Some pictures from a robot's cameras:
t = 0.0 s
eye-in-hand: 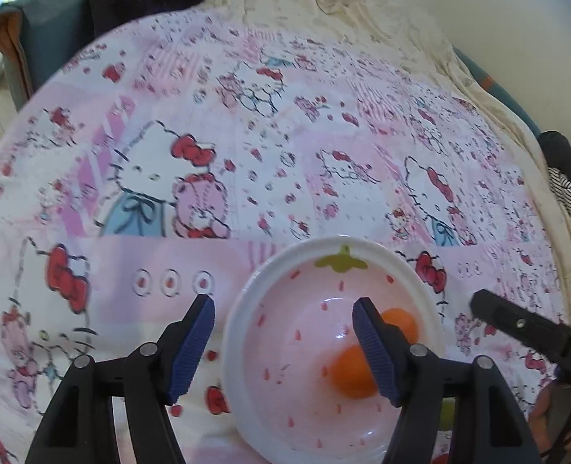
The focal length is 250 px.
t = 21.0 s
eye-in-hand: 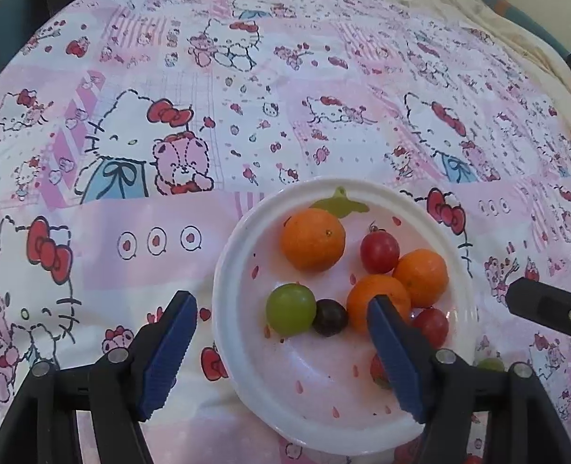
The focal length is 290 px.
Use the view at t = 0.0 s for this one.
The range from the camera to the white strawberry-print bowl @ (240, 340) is 0.15 m.
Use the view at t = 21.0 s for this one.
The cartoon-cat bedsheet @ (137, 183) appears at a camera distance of 0.18 m.
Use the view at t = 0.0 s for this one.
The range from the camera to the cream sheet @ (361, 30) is 0.77 m.
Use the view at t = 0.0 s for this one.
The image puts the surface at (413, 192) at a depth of 0.28 m.
